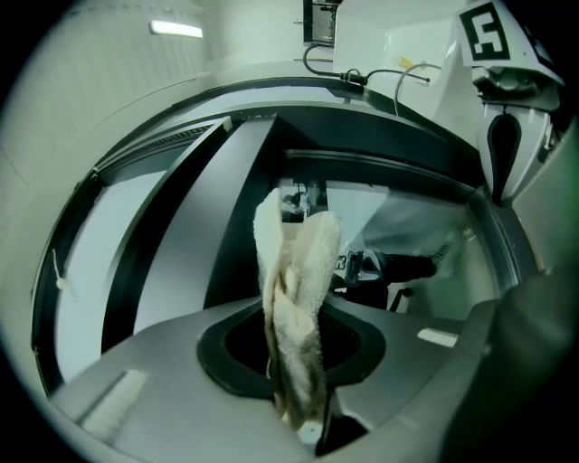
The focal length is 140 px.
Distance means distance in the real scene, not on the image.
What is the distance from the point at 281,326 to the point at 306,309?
0.058 feet

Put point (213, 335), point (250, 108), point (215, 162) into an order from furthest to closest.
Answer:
1. point (250, 108)
2. point (215, 162)
3. point (213, 335)

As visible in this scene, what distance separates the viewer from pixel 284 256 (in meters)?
0.090

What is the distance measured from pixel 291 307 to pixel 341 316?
0.029 m

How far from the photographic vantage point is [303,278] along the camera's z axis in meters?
0.083

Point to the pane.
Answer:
(90,262)

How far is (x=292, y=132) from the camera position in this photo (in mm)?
251

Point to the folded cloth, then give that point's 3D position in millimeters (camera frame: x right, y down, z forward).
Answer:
[297,289], at (5, 38, 82)

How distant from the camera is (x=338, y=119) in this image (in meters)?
0.218

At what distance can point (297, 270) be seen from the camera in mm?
84

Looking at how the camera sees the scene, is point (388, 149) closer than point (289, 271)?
No

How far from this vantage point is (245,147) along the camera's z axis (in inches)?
6.27

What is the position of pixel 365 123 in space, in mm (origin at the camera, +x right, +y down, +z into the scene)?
(151, -215, 213)

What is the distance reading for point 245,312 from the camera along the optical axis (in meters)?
0.065

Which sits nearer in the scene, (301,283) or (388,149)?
(301,283)

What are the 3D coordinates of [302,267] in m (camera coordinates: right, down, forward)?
(0.008, 0.024, 0.085)

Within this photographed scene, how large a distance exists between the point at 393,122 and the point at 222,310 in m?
0.383

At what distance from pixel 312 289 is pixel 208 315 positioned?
60mm

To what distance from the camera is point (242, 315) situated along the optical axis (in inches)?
2.43
